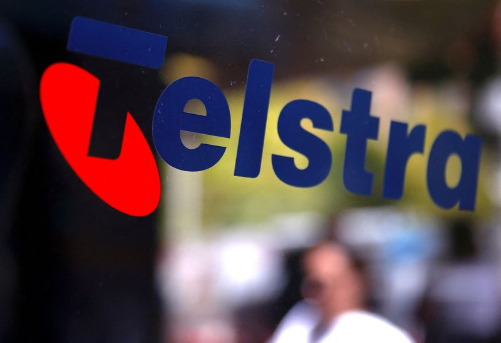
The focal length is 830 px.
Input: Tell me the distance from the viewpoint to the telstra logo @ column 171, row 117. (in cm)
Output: 51.8
